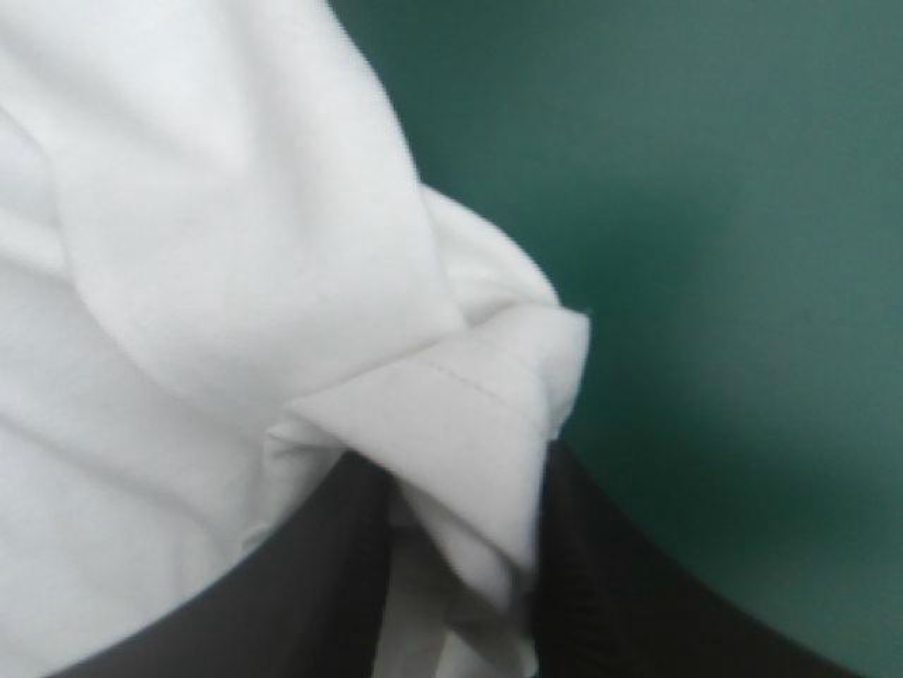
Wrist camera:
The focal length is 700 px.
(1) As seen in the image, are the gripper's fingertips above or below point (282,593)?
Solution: The gripper's fingertips appear above point (282,593) in the image.
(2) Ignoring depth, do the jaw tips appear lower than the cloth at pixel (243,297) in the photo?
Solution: Yes.
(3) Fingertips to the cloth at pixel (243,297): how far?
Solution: 49 millimetres from the fingertips.
